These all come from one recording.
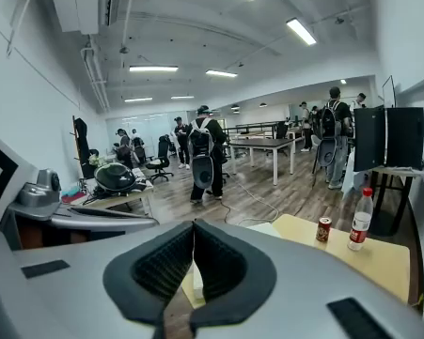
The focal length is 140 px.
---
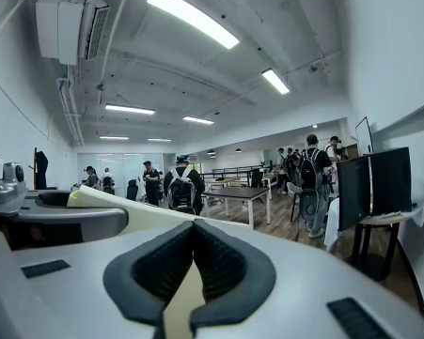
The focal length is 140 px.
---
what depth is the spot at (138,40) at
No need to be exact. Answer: Roughly 1.6 m
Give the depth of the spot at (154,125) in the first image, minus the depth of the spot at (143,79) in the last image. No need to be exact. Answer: 2.3 m
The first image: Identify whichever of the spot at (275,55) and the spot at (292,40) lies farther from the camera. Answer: The spot at (275,55)
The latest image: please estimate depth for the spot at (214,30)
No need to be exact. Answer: Roughly 1.2 m
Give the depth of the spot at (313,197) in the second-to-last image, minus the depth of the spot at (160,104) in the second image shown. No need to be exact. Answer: -2.3 m
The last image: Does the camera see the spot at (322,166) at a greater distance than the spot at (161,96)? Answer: Nope
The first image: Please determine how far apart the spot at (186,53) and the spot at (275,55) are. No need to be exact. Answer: Roughly 3.0 m
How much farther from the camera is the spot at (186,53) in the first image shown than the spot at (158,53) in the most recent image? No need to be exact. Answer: 1.5 m
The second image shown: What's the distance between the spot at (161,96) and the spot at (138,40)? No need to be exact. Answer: Roughly 2.3 m
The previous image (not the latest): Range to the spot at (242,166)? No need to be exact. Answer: Roughly 4.0 m
